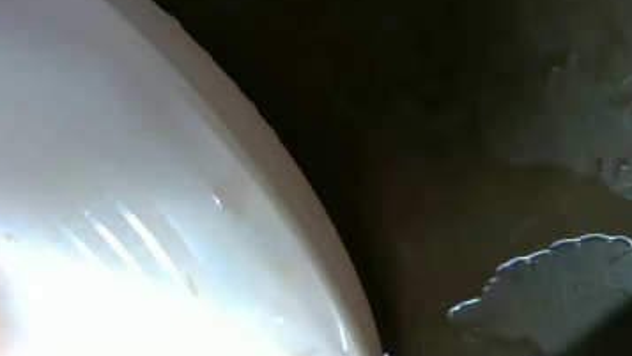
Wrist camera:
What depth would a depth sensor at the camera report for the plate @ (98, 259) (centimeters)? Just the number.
11.2

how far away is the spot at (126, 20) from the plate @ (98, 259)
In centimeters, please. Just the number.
4.7

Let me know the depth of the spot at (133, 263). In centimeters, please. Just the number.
10.9

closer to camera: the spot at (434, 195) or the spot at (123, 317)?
spot at (434, 195)

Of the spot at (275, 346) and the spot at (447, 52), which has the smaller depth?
spot at (447, 52)

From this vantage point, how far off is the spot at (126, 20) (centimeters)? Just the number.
8.7

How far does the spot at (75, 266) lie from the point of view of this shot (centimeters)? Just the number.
11.6

